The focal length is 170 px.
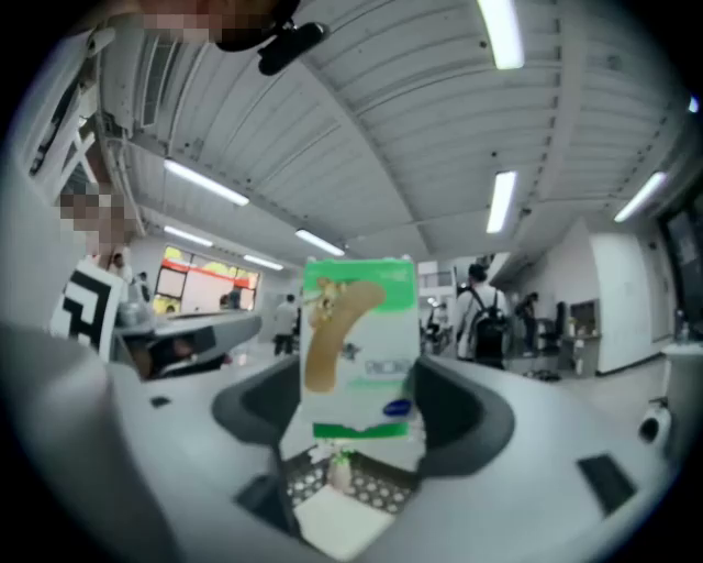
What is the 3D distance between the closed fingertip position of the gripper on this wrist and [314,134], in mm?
2113

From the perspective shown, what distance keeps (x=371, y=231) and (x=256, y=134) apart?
263.3 cm

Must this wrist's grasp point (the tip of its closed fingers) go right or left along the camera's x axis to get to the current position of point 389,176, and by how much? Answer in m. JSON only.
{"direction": "right", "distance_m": 0.421}

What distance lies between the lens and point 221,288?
17.148ft

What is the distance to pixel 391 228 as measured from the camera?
9.743 feet

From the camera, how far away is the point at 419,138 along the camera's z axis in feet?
4.54

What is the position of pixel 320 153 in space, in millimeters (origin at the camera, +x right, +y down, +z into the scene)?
(-415, -1462, 1693)

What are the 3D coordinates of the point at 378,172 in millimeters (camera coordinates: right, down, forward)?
(266, -1170, 1682)

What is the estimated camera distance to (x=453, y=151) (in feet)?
4.74

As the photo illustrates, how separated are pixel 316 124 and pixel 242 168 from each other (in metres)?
1.30

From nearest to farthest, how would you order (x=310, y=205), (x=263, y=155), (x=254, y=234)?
(x=263, y=155), (x=310, y=205), (x=254, y=234)

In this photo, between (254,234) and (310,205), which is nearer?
(310,205)

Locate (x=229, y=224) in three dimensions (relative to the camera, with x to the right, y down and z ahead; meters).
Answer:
(-2.956, -1.187, 3.239)

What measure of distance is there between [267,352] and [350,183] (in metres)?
4.71

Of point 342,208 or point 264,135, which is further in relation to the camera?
point 342,208

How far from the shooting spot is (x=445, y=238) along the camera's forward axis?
337.5cm

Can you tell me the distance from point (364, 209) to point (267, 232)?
7.876ft

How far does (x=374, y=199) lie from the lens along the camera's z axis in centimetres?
247.3

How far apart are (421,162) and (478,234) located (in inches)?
92.63

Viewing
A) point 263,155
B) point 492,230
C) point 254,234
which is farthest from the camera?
point 254,234

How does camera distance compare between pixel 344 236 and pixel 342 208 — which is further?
pixel 344 236

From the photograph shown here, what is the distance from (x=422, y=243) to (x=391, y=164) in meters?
1.97

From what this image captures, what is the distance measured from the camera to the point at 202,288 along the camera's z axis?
4690 mm

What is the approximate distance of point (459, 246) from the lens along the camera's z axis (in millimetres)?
3644

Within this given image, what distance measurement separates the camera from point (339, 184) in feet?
7.21

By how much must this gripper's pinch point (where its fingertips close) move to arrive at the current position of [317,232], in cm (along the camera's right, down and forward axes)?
(-83.0, -102.6, 352.3)
